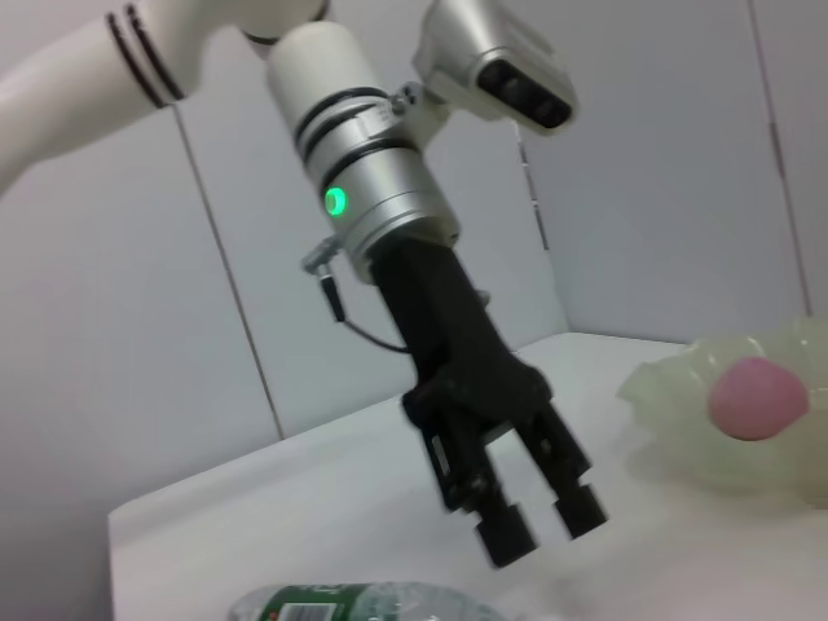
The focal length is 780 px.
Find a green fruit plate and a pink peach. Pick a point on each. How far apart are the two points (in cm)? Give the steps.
Green fruit plate: at (699, 414), depth: about 59.3 cm
Pink peach: at (757, 395), depth: about 55.1 cm
Difference in the image plane: about 3.2 cm
Depth difference = 59.3 - 55.1 = 4.2 cm
Distance = sqrt(difference in the image plane^2 + depth difference^2) = sqrt(3.2^2 + 4.2^2) = 5.3 cm
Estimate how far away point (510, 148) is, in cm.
101.0
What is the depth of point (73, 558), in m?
0.858
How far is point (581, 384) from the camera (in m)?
0.813
